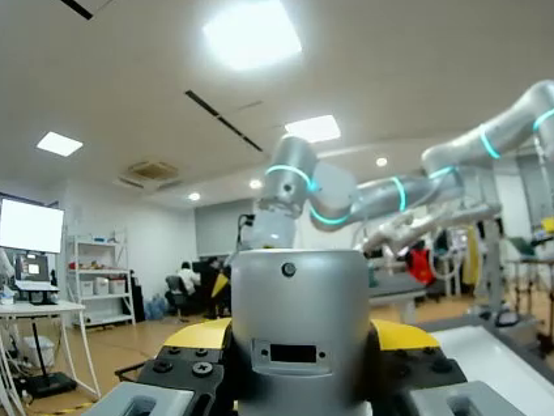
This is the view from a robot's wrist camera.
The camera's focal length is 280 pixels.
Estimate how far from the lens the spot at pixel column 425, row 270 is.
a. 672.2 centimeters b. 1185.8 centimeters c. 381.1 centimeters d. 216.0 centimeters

c

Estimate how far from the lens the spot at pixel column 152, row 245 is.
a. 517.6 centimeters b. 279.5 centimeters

a

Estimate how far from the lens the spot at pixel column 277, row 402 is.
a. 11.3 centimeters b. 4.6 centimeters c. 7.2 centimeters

c

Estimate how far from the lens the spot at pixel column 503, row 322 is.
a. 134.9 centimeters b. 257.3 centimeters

a

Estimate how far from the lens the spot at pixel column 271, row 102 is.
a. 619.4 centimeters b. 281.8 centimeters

b

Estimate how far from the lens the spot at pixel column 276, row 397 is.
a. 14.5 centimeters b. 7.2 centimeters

b

